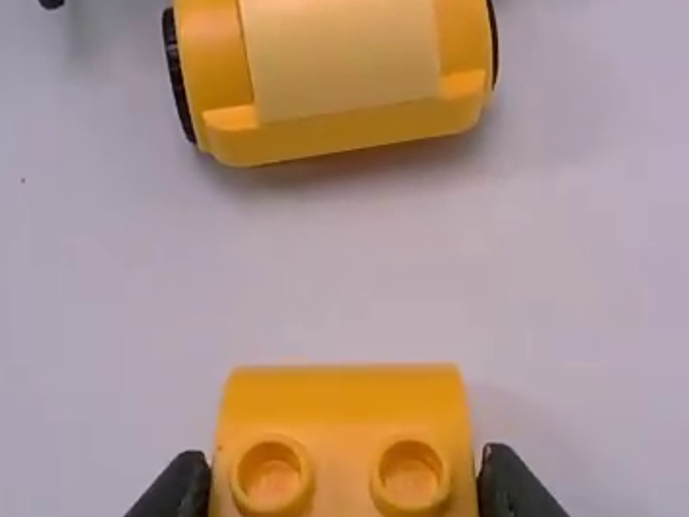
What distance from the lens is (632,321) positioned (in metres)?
0.13

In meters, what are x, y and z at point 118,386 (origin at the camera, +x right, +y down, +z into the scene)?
(-0.037, 0.021, 0.124)

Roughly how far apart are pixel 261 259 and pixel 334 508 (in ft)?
0.19

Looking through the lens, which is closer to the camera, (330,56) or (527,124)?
(330,56)

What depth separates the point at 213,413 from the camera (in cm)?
12.0

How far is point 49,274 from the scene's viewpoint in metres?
0.14

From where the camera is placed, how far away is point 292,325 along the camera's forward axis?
0.425 ft

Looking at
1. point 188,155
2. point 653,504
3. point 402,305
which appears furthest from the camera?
point 188,155

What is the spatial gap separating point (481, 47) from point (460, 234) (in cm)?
3.4

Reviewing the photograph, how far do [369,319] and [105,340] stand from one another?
4.5cm

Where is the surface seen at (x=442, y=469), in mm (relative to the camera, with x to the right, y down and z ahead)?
(11, 24, 89)

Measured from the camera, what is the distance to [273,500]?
92 mm

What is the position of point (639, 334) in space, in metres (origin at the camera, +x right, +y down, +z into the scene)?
(0.048, 0.012, 0.125)

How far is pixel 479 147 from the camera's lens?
6.00 inches

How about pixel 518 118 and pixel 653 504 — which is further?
pixel 518 118

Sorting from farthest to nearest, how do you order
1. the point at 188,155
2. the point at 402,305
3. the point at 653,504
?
the point at 188,155 → the point at 402,305 → the point at 653,504

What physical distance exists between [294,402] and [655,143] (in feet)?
0.31

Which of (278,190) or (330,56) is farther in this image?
(278,190)

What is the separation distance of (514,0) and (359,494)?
5.31 inches

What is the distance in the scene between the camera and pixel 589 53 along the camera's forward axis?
168 millimetres

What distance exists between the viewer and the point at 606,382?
12.0 centimetres

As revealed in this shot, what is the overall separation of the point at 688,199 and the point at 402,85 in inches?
2.32

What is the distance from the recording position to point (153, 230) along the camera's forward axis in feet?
0.47
